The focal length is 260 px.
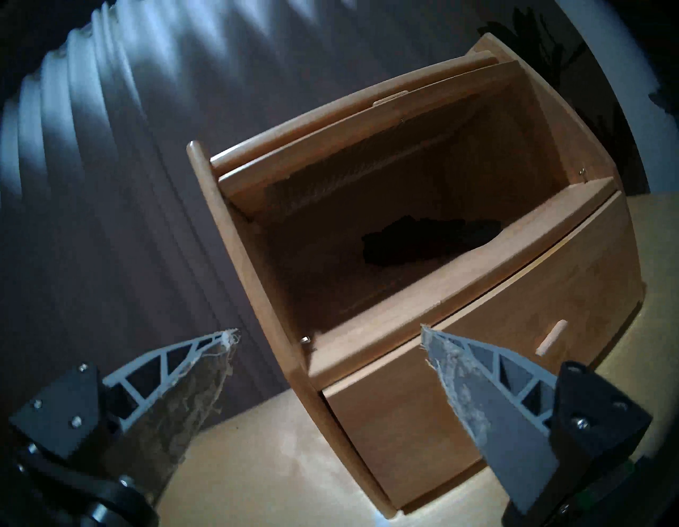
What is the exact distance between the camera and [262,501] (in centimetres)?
27.9

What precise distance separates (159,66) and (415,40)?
119.8 cm

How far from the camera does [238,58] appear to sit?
3.323 feet

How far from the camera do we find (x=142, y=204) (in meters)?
0.92

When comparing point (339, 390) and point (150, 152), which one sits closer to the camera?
point (339, 390)

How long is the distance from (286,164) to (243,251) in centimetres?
8.8

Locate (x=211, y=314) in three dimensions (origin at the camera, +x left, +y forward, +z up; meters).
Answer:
(0.472, 0.948, -0.200)

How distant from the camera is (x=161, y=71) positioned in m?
0.95

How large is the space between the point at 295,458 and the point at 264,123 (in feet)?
3.68

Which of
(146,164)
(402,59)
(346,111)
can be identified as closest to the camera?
(346,111)

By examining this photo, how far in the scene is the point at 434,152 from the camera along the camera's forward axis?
0.52 metres

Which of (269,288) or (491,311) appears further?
(269,288)

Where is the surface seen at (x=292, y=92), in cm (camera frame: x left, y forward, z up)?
(18.4, 103.8, 72.4)

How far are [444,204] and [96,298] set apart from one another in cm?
128.0

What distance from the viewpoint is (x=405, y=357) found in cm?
18.1

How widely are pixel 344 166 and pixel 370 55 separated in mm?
1110

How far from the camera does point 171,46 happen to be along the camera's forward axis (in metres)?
0.96

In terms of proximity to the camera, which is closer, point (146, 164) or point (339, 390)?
point (339, 390)

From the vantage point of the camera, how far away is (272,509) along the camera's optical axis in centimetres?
26.2

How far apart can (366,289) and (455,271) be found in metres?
0.12

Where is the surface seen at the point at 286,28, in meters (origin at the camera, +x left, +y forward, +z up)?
(0.227, 1.036, 1.085)

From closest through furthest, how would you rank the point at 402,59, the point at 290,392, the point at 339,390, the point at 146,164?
the point at 339,390 < the point at 290,392 < the point at 146,164 < the point at 402,59

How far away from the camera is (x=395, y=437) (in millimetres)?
183
